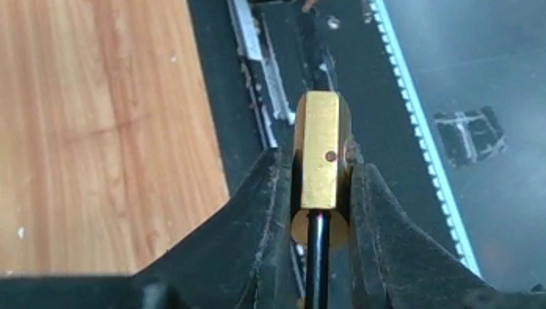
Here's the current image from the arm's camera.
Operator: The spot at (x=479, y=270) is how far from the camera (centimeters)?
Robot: The scene depth at the spot at (x=479, y=270) is 49.9 centimetres.
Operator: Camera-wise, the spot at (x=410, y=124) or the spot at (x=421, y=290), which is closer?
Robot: Of the spot at (x=421, y=290) and the spot at (x=410, y=124), the one nearer the lens is the spot at (x=421, y=290).
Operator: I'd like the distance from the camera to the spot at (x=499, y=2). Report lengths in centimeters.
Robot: The depth of the spot at (x=499, y=2) is 60.4 centimetres.
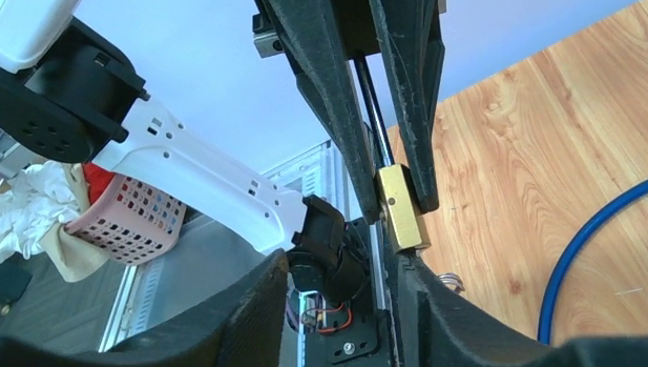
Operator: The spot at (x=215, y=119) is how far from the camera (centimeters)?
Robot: The scene depth at the spot at (x=215, y=119) is 78.9 centimetres.
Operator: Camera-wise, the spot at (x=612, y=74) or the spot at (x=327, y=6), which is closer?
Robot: Of the spot at (x=327, y=6) and the spot at (x=612, y=74), the one nearer the lens is the spot at (x=327, y=6).
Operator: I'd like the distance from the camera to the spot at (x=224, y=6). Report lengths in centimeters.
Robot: The depth of the spot at (x=224, y=6) is 64.6 centimetres.
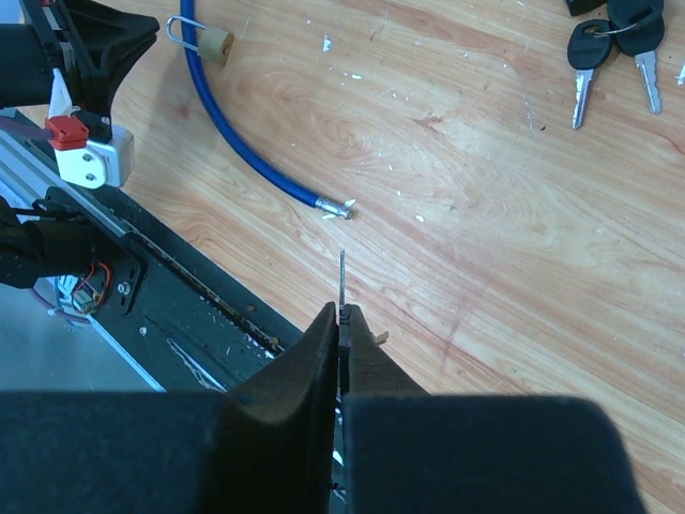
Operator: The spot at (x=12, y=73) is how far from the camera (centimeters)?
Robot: The scene depth at the spot at (x=12, y=73) is 33.5 centimetres.
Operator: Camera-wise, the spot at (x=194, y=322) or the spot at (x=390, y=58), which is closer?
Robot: Of the spot at (x=390, y=58) and the spot at (x=194, y=322), the one nearer the lens is the spot at (x=390, y=58).
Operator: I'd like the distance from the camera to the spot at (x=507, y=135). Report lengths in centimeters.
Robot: The depth of the spot at (x=507, y=135) is 30.9 centimetres.
